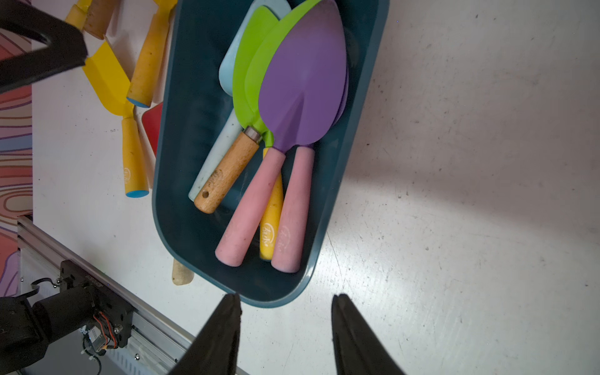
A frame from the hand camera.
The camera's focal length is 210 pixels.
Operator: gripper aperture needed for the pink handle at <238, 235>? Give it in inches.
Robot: 0.9
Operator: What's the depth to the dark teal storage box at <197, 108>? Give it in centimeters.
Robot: 21.0
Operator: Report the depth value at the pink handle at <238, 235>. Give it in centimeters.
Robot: 18.1
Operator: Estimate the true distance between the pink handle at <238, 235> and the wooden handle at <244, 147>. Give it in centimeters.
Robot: 7.5
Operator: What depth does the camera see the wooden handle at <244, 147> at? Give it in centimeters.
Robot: 19.7
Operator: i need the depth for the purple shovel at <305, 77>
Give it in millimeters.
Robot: 172
